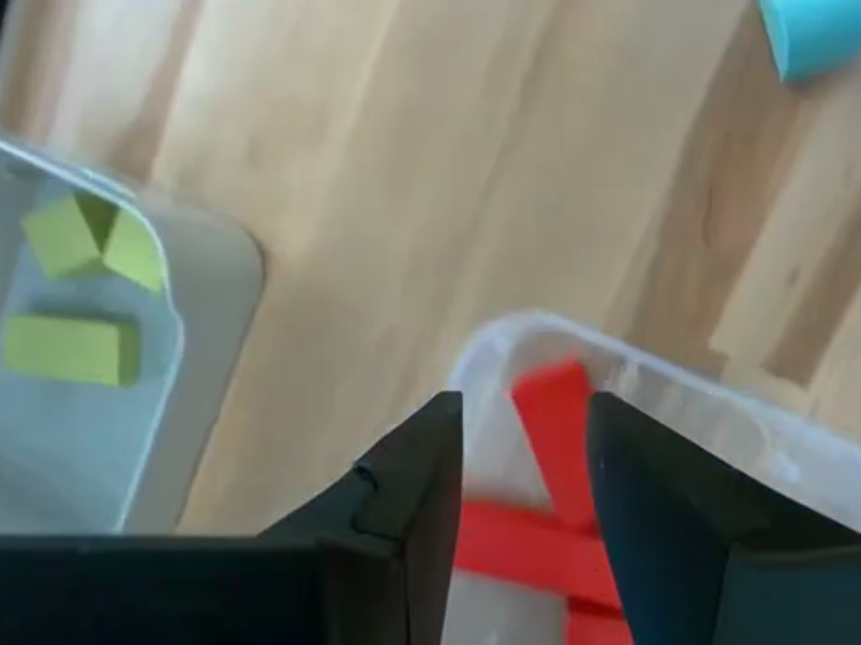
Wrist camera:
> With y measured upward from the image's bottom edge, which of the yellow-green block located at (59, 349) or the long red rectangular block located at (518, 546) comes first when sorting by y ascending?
The long red rectangular block.
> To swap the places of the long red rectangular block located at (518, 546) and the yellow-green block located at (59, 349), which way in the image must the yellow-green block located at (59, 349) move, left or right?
Right.
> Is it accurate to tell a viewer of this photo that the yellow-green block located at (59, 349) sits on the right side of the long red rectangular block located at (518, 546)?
No.
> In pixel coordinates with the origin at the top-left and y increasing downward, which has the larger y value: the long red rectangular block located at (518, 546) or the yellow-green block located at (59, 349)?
The long red rectangular block.
